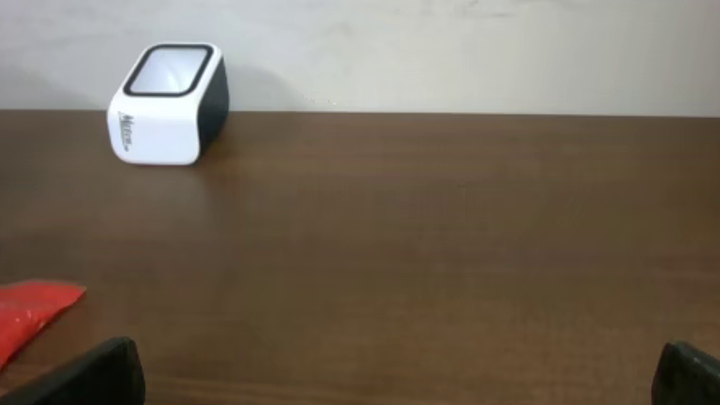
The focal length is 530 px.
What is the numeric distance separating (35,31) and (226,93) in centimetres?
24.2

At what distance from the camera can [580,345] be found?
12.36 inches

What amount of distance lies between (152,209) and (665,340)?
40.1cm

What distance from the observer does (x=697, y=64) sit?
56.2 cm

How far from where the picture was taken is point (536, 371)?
300 millimetres

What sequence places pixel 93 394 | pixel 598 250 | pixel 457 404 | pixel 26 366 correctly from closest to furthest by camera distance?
pixel 93 394 → pixel 457 404 → pixel 26 366 → pixel 598 250

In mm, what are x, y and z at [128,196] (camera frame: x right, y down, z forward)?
(-206, -6, 487)

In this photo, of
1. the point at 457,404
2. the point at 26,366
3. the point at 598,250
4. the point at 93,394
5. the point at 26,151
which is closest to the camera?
the point at 93,394

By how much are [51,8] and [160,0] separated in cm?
13.0

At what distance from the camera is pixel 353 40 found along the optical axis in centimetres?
59.2

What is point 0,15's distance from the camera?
24.49 inches

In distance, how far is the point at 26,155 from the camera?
563 millimetres

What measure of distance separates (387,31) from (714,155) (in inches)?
14.35

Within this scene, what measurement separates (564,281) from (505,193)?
0.397 feet

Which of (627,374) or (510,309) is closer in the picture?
(627,374)

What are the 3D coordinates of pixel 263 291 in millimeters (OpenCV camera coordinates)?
(-65, 60, 371)

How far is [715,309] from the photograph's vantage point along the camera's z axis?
0.333m

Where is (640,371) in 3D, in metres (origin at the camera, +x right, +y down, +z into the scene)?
(0.160, 0.096, 0.295)

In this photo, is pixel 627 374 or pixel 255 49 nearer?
pixel 627 374

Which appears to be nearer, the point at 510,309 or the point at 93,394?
the point at 93,394

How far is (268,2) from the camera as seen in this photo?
57.9 cm

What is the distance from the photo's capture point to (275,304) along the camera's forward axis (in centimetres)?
35.9

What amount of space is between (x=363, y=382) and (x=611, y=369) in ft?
0.464
